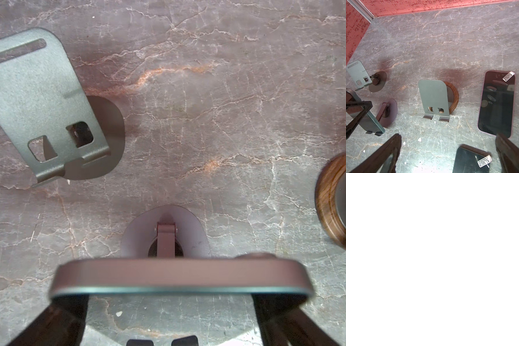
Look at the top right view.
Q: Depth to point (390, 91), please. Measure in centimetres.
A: 37.6 centimetres
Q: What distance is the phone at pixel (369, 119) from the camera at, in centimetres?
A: 27.0 centimetres
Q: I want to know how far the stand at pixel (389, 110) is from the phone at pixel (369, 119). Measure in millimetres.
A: 78 millimetres
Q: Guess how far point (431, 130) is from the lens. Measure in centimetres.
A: 27.1 centimetres
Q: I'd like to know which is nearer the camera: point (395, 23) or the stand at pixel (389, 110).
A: The stand at pixel (389, 110)
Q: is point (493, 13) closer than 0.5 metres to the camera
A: Yep
